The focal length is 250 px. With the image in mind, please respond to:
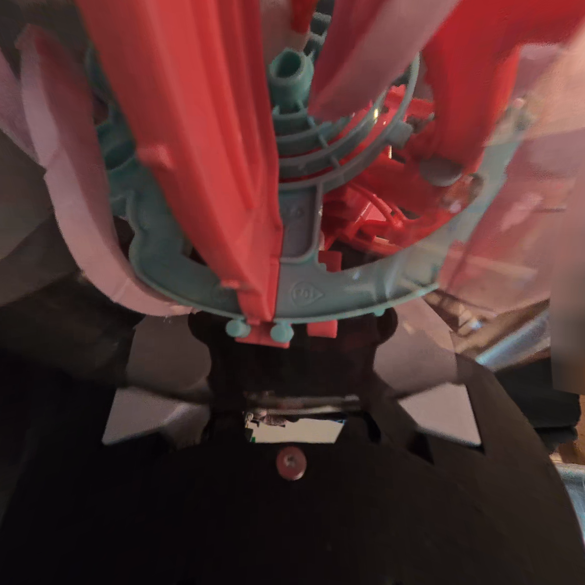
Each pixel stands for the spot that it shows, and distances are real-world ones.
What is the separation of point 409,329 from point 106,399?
95 millimetres

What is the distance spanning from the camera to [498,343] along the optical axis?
7.8cm

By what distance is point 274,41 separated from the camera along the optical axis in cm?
6.6

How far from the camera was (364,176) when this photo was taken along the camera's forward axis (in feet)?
0.253

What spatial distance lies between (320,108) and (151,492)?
79 millimetres

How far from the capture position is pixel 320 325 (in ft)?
0.229

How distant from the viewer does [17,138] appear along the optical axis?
0.208 ft

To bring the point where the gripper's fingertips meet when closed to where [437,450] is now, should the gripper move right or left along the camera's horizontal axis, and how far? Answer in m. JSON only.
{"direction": "right", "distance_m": 0.032}

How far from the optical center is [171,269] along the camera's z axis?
0.063 m

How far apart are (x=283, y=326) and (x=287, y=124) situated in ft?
0.198

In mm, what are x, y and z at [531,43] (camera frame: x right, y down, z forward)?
(38, -39, 38)

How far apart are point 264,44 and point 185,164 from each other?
53mm

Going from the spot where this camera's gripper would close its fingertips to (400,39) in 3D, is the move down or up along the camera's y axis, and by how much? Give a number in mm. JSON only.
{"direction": "up", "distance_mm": 18}

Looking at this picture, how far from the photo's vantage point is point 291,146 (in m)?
0.075

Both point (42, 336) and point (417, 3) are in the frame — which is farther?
point (42, 336)

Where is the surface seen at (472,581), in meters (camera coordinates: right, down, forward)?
(0.027, 0.043, 0.036)

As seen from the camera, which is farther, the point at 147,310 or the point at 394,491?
the point at 147,310

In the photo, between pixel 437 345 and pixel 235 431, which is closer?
pixel 235 431

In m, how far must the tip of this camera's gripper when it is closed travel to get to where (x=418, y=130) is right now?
0.100

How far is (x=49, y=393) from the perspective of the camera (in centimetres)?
15.7

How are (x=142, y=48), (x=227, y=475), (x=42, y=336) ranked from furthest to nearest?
1. (x=42, y=336)
2. (x=227, y=475)
3. (x=142, y=48)

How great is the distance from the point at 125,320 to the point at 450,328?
170 mm

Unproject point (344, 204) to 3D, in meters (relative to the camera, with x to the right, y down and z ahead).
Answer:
(0.016, -0.028, 0.078)

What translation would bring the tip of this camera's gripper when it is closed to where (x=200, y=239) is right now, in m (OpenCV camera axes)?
(-0.017, 0.006, -0.107)

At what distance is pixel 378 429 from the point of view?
0.229 ft

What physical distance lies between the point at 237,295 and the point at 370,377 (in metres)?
0.047

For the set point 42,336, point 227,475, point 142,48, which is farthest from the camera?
point 42,336
